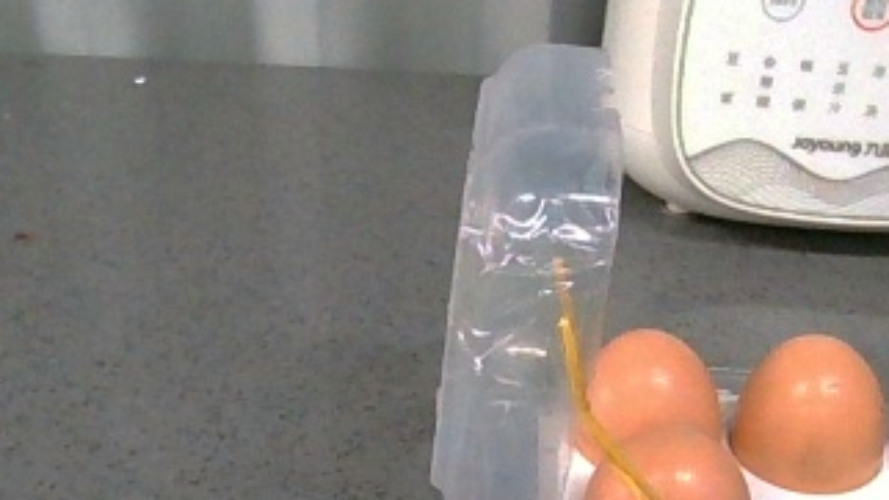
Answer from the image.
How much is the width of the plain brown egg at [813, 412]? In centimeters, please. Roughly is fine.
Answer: Approximately 4 cm.
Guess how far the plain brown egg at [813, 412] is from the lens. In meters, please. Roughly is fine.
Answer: Approximately 0.30 m.
